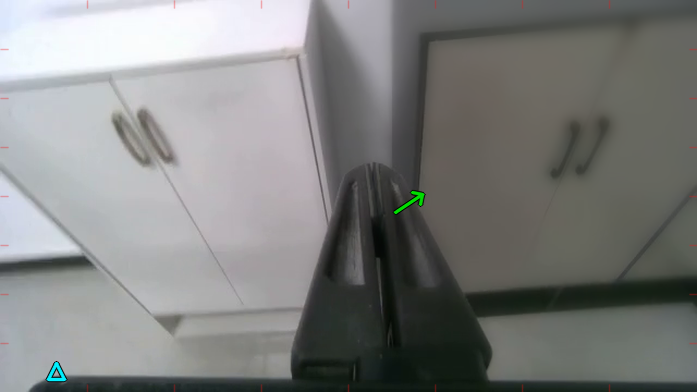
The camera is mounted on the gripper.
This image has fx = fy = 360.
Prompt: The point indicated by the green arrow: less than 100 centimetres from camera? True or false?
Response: true

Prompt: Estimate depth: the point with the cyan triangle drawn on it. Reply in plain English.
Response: The distance between the lens and the point with the cyan triangle drawn on it is 91.3 centimetres.

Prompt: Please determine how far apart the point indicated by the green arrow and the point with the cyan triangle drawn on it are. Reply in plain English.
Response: A string stretched from the point indicated by the green arrow to the point with the cyan triangle drawn on it would measure 102.7 centimetres.

